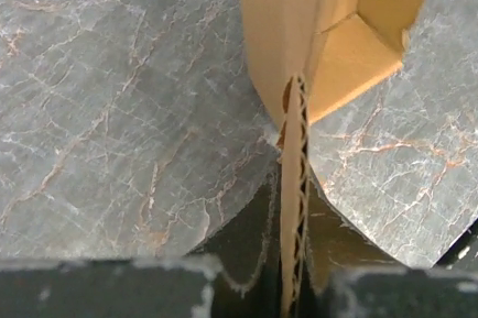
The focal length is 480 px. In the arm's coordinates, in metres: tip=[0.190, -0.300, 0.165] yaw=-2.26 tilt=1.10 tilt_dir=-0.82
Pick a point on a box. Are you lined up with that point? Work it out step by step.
Box: at (340, 18)
Where the gripper would land, going straight down: (231, 191)
Offset right in the picture ~ 0.067 m
Offset up in the picture ~ 0.111 m
Picture right, in the arm's axes = (cos(yaw), sin(yaw)) = (cos(-2.26), sin(-2.26)) = (-0.636, -0.772)
Picture up, in the arm's axes = (-sin(yaw), cos(yaw)) = (0.772, -0.636)
Move = offset right * picture right + offset up * picture up = 0.067 * (-0.636, -0.772) + 0.111 * (0.772, -0.636) = (0.043, -0.122) m
Goal = tip + move = (0.190, -0.300) + (0.043, -0.122) = (0.233, -0.422) m
Length of the move = sqrt(0.043**2 + (-0.122)**2) = 0.129 m
Lined up (within 0.02 m)? 0.129 >= 0.02, so no
